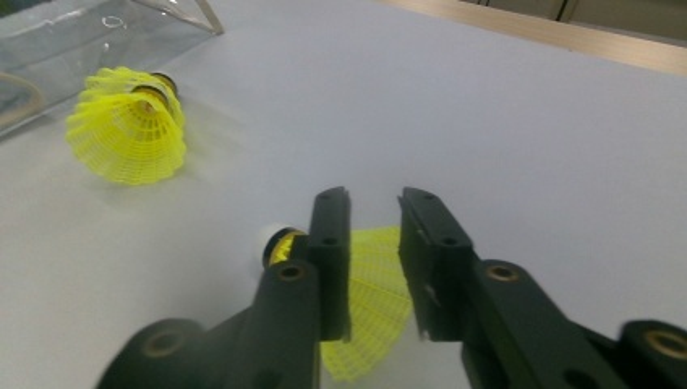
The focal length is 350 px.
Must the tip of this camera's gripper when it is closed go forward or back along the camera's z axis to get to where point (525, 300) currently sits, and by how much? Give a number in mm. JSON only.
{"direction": "back", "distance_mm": 50}

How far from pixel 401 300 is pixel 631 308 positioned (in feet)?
0.36

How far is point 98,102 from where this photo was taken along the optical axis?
21.2 centimetres

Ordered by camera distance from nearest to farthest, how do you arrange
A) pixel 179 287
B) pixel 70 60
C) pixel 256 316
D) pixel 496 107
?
pixel 256 316 < pixel 179 287 < pixel 496 107 < pixel 70 60

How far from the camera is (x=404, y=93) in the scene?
289 millimetres

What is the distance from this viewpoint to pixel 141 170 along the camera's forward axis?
0.788ft

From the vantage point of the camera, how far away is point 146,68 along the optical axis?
336mm

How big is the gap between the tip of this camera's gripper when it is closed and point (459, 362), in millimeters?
92

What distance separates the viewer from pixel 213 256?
198 millimetres

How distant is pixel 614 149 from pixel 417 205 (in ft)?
0.72

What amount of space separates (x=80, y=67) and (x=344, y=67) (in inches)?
10.29

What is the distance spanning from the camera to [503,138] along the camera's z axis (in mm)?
249

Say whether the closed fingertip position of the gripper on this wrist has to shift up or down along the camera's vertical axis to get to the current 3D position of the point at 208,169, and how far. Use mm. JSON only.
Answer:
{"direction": "up", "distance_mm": 23}

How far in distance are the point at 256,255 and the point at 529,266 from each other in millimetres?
147

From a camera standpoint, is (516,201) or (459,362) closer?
(459,362)

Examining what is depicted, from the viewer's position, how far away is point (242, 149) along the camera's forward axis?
0.835 ft

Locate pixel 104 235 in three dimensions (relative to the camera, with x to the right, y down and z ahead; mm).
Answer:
(-144, 25, 210)

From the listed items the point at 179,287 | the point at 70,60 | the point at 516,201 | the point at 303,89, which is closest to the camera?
the point at 179,287

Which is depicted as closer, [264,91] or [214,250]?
[214,250]

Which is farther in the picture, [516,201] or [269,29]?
[269,29]

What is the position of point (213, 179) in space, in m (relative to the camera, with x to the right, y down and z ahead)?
(-0.087, -0.010, 0.237)

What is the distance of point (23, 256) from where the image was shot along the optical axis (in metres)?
0.20

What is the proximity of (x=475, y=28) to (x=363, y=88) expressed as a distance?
15.2cm

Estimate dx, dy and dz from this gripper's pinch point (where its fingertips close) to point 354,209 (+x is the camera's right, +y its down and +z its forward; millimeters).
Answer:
(-2, 3, 102)

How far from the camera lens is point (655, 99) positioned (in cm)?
26.8

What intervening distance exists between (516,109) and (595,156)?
0.210 feet

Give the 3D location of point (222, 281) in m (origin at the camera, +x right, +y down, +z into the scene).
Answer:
(-0.064, 0.047, 0.187)
